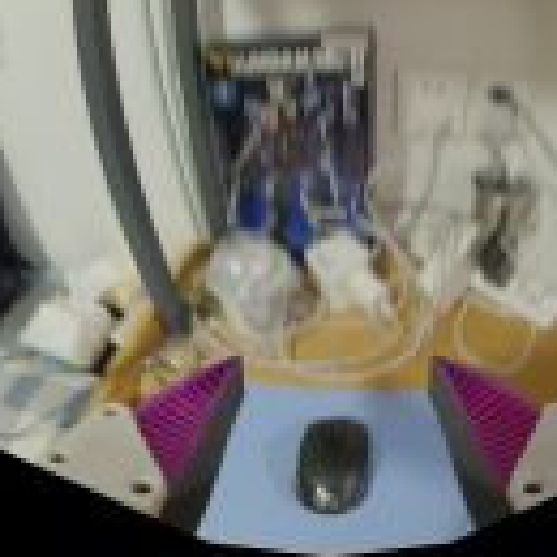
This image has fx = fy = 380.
depth at the spot at pixel (344, 284): 43.1 cm.
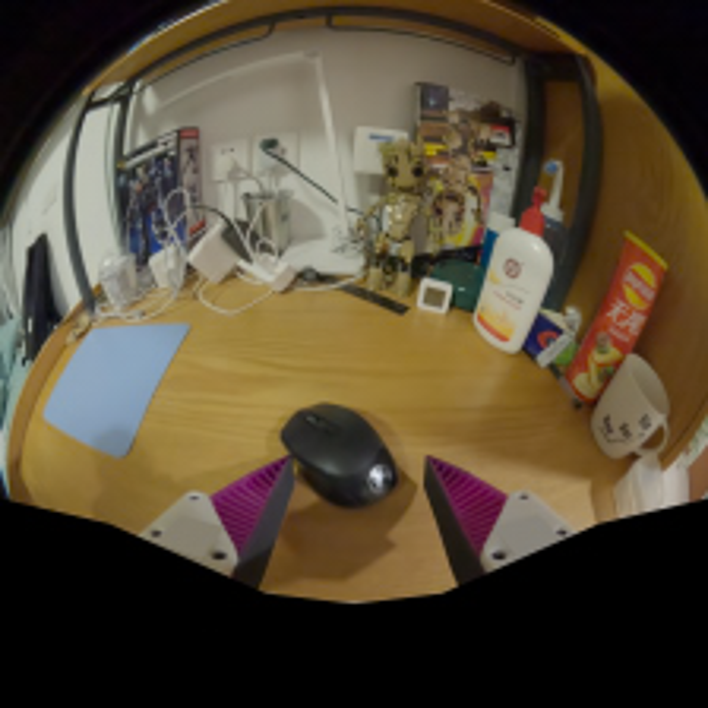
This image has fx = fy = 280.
depth at the spot at pixel (292, 504): 17.9 cm.
